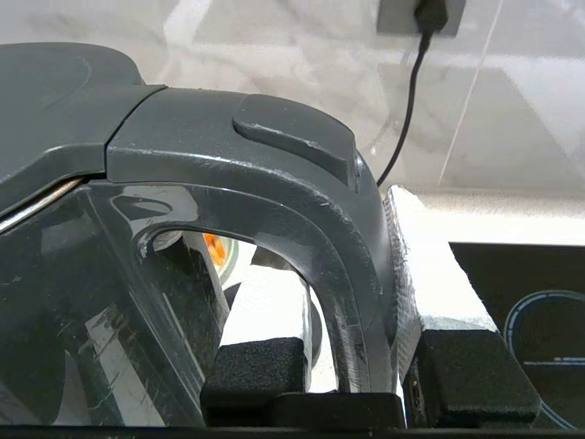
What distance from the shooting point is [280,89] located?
489mm

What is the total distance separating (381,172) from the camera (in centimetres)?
57.2

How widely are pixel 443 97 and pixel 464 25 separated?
8.6cm

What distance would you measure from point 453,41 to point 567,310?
1.181 feet

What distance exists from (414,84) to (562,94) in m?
0.20

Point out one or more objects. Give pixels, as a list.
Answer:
- glossy black electric kettle (28, 292)

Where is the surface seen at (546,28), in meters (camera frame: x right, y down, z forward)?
(0.281, -0.211, 0.425)

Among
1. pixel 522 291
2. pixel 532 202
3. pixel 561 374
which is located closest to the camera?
pixel 561 374

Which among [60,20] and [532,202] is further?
[532,202]

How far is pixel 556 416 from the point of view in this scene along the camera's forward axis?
15.50 inches

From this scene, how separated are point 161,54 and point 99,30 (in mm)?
69

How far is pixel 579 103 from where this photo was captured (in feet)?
1.59

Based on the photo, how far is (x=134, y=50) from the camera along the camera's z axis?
46.3 centimetres

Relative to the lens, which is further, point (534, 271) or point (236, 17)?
point (534, 271)

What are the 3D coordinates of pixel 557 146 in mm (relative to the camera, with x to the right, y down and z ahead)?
(367, -101, 529)

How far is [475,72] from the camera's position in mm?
463

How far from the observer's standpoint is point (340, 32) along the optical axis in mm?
439

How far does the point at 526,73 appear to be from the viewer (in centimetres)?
46.1
